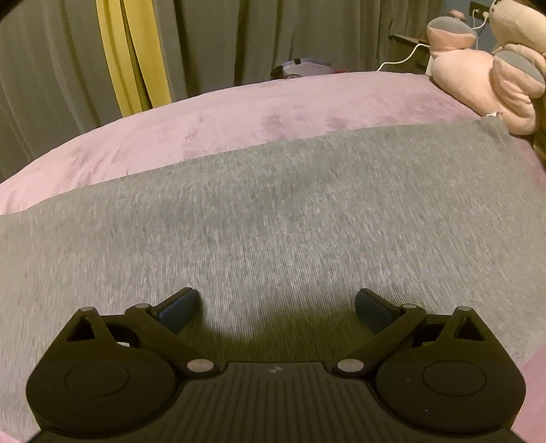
Prompt: Say the depth of pixel (341, 253). Use cm. Answer in JSON.
Response: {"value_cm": 17.2}

Prompt: How far would I have to move to get from pixel (275, 252) to pixel (429, 295) in a straight line (cm)? Answer in JSON.
Response: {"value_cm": 11.3}

Prompt: What's the depth of pixel (429, 295) in this frame (cm)? Answer in JSON.
Response: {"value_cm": 14.7}

Prompt: Please tell me the depth of pixel (383, 286) as seen from the camera. Use cm. Answer in JSON.
Response: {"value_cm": 15.5}

Prompt: What's the depth of pixel (389, 109) in this frame (cm)? Answer in JSON.
Response: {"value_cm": 29.4}

Prompt: I'm trying to figure out if pixel (71, 133) or pixel (61, 234) is closer to the camera. Which? Answer in JSON.
Response: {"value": "pixel (61, 234)"}

